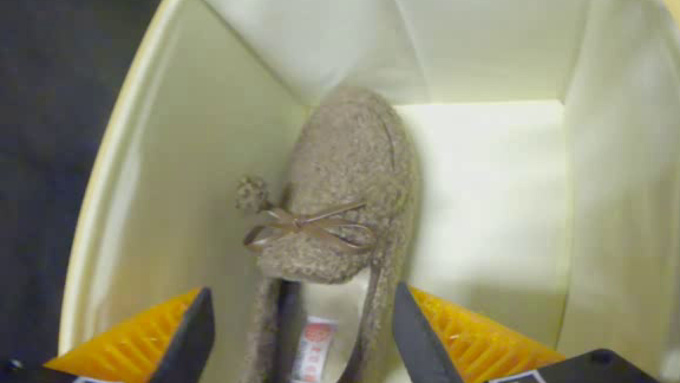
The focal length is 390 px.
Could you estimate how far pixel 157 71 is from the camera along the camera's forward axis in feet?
0.50

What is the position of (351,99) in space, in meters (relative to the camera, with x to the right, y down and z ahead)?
(0.007, -0.065, 0.233)

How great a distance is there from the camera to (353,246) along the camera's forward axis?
187 mm

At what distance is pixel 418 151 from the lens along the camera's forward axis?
10.56 inches

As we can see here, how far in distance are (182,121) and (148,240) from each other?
6.6 cm

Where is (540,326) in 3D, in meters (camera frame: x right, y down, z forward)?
(0.133, 0.106, 0.220)

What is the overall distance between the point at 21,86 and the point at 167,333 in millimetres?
525

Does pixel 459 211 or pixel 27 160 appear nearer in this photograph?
pixel 459 211

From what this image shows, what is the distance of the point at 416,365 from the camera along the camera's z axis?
0.378 ft

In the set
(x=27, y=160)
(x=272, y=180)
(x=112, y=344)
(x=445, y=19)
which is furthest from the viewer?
(x=27, y=160)

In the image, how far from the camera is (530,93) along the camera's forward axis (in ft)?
0.76

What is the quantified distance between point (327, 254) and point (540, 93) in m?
0.18

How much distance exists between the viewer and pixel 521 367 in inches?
3.50

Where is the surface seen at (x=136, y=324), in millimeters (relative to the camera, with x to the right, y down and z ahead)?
(-67, 54, 111)

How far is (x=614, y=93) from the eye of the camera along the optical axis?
13.7 cm

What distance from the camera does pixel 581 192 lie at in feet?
0.67

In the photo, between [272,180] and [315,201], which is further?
[272,180]

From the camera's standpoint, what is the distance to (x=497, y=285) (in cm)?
23.6

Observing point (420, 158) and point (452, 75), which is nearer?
point (452, 75)

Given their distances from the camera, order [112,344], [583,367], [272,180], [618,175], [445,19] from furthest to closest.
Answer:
[272,180]
[445,19]
[618,175]
[112,344]
[583,367]

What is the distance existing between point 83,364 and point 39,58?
0.56 metres

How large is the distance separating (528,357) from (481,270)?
0.508 ft

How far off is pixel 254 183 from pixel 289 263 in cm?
6.5
